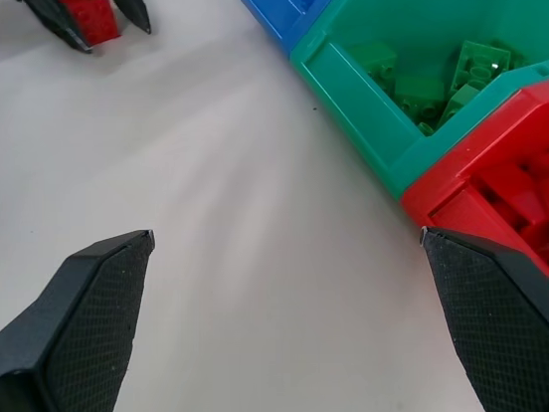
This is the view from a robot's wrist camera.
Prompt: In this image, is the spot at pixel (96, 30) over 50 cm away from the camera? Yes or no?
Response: No

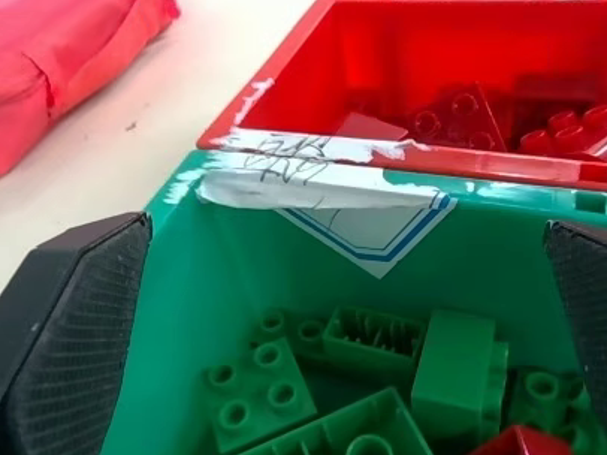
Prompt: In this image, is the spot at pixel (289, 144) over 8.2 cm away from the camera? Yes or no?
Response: Yes

